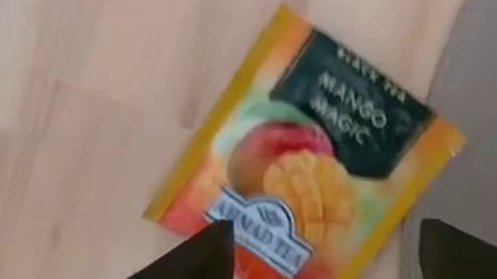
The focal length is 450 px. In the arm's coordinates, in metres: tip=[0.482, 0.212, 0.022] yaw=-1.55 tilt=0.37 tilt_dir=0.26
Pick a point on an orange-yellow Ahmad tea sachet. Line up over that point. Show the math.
Orange-yellow Ahmad tea sachet: pixel (315, 155)
Where the gripper would land: (330, 230)
Offset right in the image ≈ -0.005 m
Offset up in the image ≈ 0.022 m
Image right, in the arm's axes = (cos(yaw), sin(yaw)) = (cos(-1.55), sin(-1.55)) = (0.021, -1.000)
Image up, in the arm's axes = (-sin(yaw), cos(yaw)) = (1.000, 0.021)
Move = offset right * image right + offset up * image up = -0.005 * (0.021, -1.000) + 0.022 * (1.000, 0.021) = (0.022, 0.005) m
Goal = tip + move = (0.482, 0.212) + (0.022, 0.005) = (0.504, 0.217) m
Distance to move = sqrt(0.022^2 + 0.005^2) = 0.023 m
Already lined up (within 0.02 m)? 0.023 >= 0.02, so no
